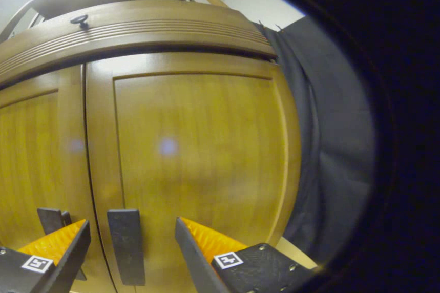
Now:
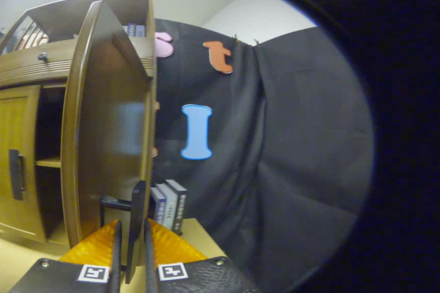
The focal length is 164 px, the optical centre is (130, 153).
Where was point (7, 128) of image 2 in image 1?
[26, 158]
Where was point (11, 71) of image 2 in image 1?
[22, 54]
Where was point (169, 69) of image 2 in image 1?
hidden
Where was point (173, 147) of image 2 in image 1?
hidden
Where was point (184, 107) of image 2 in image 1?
hidden
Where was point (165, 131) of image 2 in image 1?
hidden
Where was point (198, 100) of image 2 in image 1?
hidden
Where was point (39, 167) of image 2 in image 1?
hidden
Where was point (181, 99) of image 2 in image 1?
hidden
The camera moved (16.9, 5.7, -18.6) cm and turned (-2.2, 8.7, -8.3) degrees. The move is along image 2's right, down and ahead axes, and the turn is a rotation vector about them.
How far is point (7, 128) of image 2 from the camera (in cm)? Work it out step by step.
In image 1: (26, 158)
Lens distortion: too large to triangulate
Depth by eye ≈ 35.3 cm
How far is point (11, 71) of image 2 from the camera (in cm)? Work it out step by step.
In image 1: (22, 54)
Lens distortion: too large to triangulate
Depth by eye ≈ 32.6 cm
